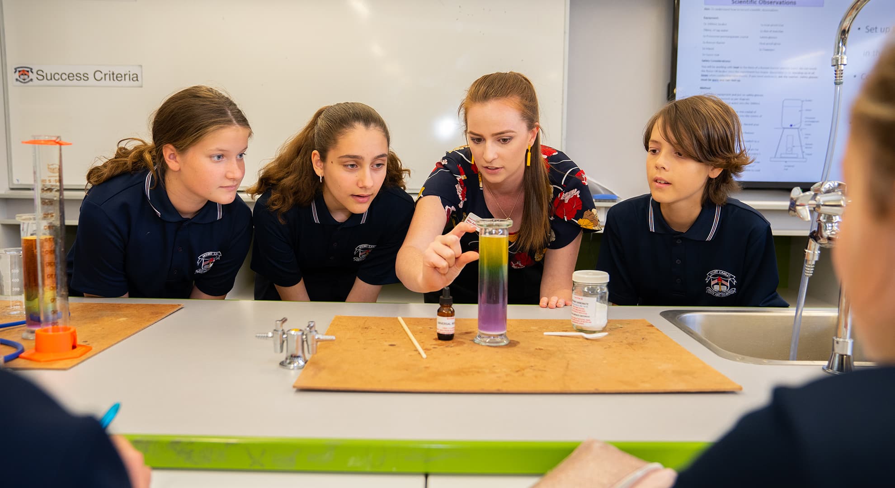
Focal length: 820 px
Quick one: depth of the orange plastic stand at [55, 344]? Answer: ~4.2 feet
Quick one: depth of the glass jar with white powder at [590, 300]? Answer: ~4.6 feet
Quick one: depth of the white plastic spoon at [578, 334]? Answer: ~4.7 feet
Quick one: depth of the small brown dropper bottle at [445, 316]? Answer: ~4.5 feet
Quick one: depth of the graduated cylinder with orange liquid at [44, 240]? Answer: ~4.3 feet
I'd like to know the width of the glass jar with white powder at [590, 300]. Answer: ~0.2 feet
